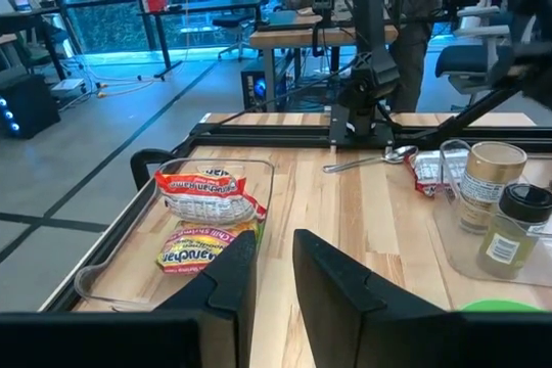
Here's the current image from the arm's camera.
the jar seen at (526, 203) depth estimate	337 mm
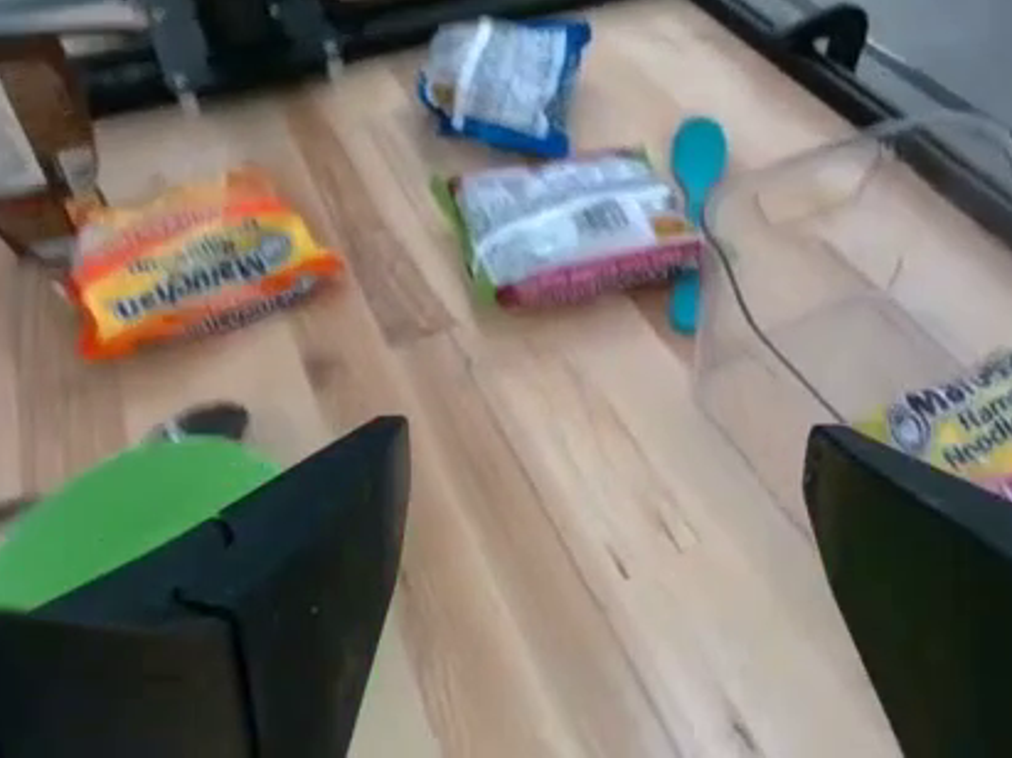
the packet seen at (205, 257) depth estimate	418 mm
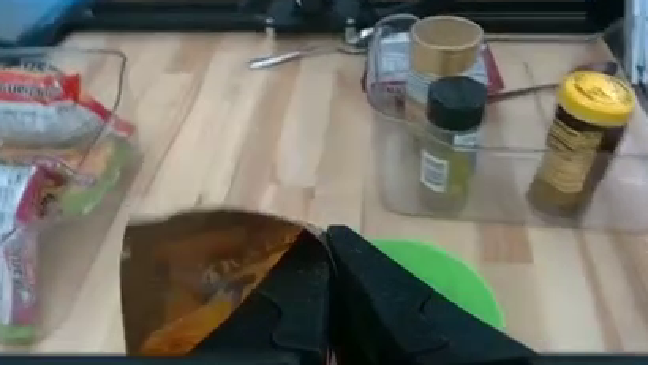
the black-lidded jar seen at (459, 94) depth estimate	378 mm
